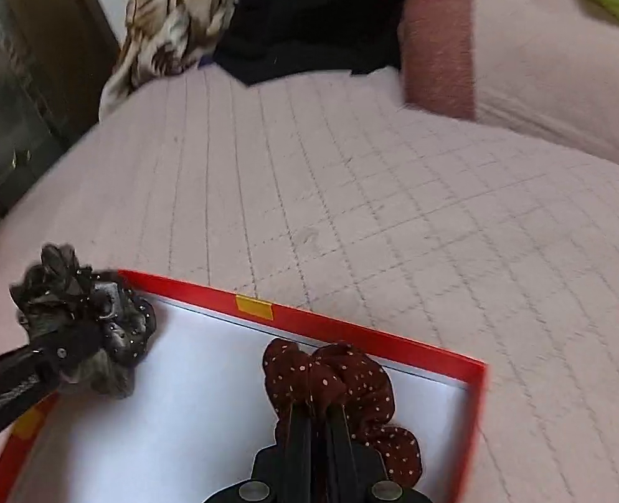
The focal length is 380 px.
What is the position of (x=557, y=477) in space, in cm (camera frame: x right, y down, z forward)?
(12.9, 10.9, 13.9)

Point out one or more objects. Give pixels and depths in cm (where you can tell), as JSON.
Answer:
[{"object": "red scrunchie", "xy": [336, 384]}, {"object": "red tray", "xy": [467, 427], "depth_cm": 15.5}]

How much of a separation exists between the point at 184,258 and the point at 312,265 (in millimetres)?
110

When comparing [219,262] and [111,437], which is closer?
[111,437]

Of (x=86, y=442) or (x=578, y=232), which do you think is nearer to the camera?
(x=86, y=442)

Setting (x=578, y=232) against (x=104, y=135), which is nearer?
(x=578, y=232)

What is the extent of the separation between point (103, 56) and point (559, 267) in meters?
1.160

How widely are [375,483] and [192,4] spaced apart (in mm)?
705

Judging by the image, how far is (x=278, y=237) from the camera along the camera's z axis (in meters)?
0.298

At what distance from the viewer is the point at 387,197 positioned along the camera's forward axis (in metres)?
0.307

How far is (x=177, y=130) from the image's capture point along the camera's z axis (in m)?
0.475

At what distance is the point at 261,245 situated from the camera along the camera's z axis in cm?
29.5

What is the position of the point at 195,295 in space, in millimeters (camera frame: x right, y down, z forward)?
(-74, 27, 240)

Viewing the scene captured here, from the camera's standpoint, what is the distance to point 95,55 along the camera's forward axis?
2.844 feet

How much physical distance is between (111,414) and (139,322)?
0.063 meters

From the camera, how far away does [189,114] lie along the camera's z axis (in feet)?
1.627

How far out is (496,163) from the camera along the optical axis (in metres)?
0.320

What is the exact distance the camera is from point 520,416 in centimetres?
16.8
